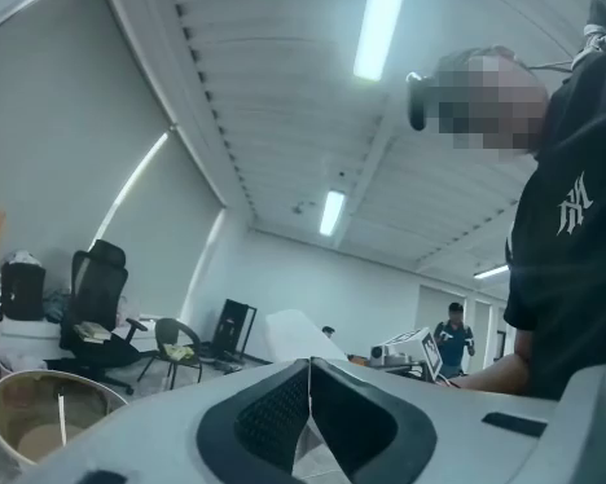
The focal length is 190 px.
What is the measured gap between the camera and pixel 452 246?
121.90 inches

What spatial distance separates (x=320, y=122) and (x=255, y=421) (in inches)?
91.48

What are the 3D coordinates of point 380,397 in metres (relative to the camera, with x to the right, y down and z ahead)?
(0.031, 0.061, 0.060)

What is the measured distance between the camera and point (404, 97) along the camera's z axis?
130.3cm

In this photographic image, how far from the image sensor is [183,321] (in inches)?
113.82

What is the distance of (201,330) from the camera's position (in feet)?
10.799

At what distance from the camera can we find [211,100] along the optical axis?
6.209 ft

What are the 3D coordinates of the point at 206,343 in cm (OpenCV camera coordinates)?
(-196.6, 202.8, 337.6)

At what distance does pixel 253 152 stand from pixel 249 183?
2.644ft

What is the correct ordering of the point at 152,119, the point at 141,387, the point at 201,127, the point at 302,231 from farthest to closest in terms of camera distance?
the point at 302,231
the point at 201,127
the point at 152,119
the point at 141,387

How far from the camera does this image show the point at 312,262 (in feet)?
14.499

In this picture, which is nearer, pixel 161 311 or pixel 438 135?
pixel 438 135

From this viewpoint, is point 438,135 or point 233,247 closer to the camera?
point 438,135

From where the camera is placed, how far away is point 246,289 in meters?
4.082

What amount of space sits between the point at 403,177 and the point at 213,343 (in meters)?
4.039

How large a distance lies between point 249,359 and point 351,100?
446.9 centimetres

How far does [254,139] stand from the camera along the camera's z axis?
7.777ft

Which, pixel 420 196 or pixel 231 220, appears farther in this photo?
pixel 231 220

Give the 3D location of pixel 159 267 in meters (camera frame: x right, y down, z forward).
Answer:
(-1.956, 0.309, 2.294)

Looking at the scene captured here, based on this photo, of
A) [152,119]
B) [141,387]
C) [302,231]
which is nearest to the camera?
[141,387]

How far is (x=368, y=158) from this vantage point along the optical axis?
1983 mm

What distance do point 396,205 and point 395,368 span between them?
9.787ft

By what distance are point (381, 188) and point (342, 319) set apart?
108.71 inches
